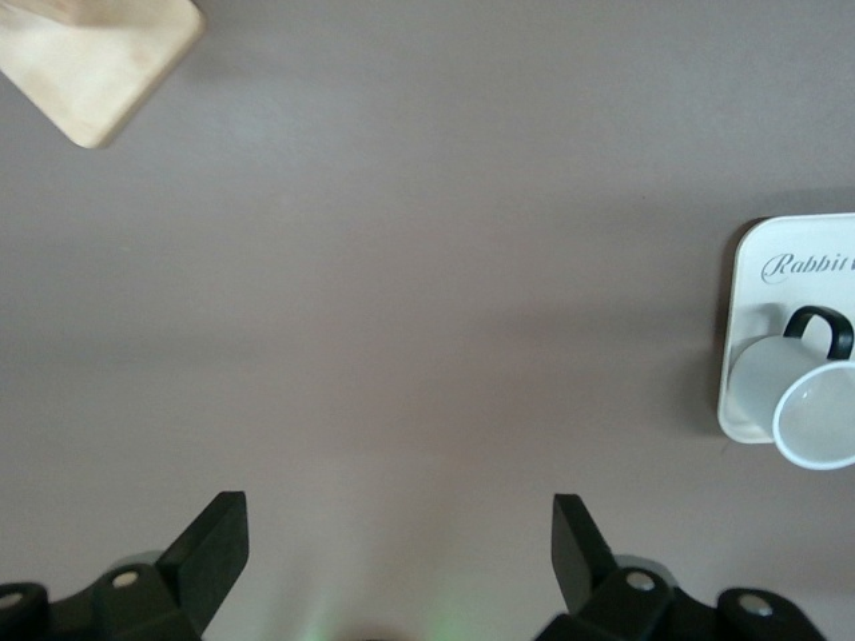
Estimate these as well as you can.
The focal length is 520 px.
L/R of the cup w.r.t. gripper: Right.
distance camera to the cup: 0.412 meters.
